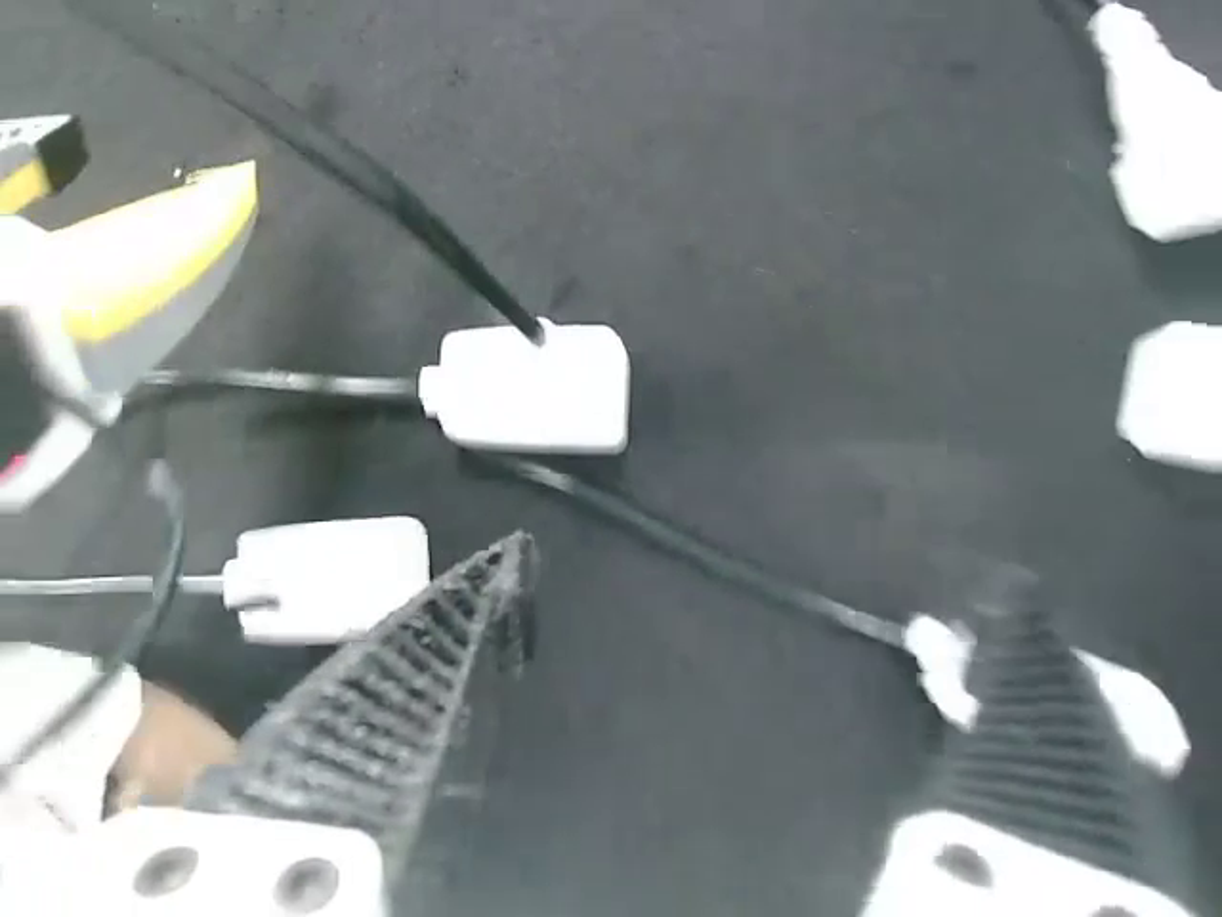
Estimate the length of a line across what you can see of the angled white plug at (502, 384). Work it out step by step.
Physical span ≈ 6.0 cm
Endpoints: (419, 382), (628, 389)
Span in pixels = sqrt((628 - 419)^2 + (389 - 382)^2) = 209 px
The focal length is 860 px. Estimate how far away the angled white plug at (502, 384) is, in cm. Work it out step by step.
Distance = focal length * physical span / span in pixels = 860 * 6.0 / 209 = 24.7 cm
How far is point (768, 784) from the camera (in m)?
0.23
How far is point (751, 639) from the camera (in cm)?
23.4
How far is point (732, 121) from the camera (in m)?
0.25
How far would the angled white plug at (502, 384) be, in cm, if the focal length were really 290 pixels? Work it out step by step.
Distance = focal length * physical span / span in pixels = 290 * 6.0 / 209 = 8.3 cm
